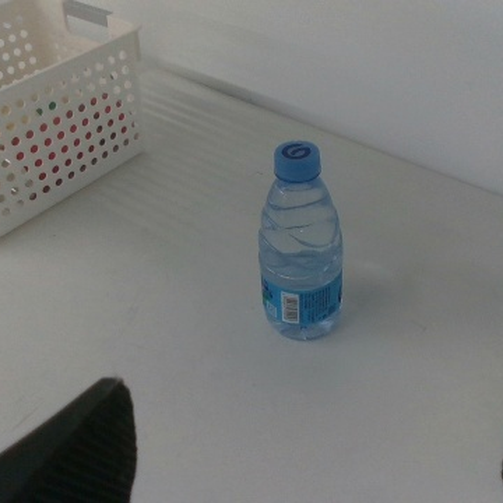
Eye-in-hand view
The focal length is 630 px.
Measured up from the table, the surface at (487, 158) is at 3 centimeters.
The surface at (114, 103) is 9 centimeters above the table.
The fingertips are 28 centimeters off the table.
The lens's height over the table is 38 centimeters.
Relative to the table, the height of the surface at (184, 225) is 0 centimeters.
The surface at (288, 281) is 7 centimeters above the table.
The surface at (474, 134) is 5 centimeters above the table.
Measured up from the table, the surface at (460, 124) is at 6 centimeters.
